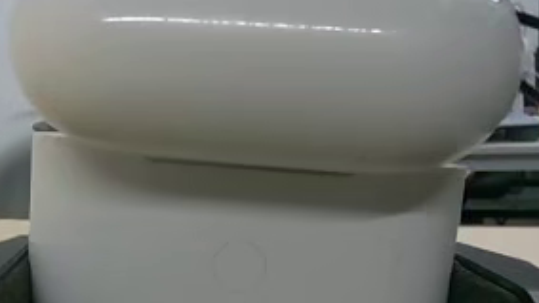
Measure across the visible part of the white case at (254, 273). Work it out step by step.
Real size ≈ 4.9 cm
Edges: (31, 254), (446, 290)
Size in the image = √((446 − 31)² + (290 − 254)²) = 417 px
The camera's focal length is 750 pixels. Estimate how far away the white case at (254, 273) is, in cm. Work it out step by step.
Distance from the camera = focal length × real size / size in the image = 750 × 4.9 / 417 = 8.8 cm
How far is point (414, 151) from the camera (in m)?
0.074
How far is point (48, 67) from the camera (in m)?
0.075
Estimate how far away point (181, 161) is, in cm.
8.1
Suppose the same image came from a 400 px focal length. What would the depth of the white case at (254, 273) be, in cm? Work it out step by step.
Distance from the camera = focal length × real size / size in the image = 400 × 4.9 / 417 = 4.7 cm
